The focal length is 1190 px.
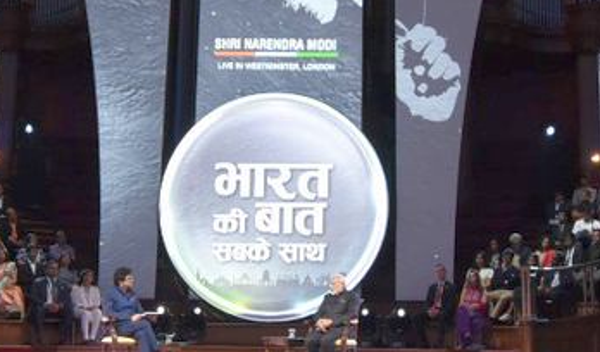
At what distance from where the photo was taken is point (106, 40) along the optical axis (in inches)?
575

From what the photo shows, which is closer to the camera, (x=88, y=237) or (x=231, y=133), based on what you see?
(x=231, y=133)

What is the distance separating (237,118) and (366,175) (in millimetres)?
1661

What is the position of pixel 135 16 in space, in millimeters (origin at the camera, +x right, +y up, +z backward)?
(-2040, 1975, -14631)

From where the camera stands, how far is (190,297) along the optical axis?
13803 mm

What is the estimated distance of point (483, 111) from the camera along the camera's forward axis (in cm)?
1784

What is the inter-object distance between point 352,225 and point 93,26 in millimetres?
4081

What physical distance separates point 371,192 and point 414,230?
0.76 meters

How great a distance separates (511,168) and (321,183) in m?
4.62

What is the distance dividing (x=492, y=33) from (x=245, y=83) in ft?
13.3

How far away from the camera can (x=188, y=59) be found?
566 inches

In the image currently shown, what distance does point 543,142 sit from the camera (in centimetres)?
1750

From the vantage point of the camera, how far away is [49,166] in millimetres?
17457

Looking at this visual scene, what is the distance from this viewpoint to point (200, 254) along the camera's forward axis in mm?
13739

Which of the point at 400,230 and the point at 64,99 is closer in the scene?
the point at 400,230

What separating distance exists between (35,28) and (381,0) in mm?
5636

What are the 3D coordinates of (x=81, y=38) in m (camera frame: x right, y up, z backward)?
(-3.13, 1.97, -16.94)

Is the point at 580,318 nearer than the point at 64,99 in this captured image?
Yes

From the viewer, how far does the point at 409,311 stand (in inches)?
537

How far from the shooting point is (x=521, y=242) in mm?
14346

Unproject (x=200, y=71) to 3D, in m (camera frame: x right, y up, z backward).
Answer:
(-1.20, 1.26, -14.30)
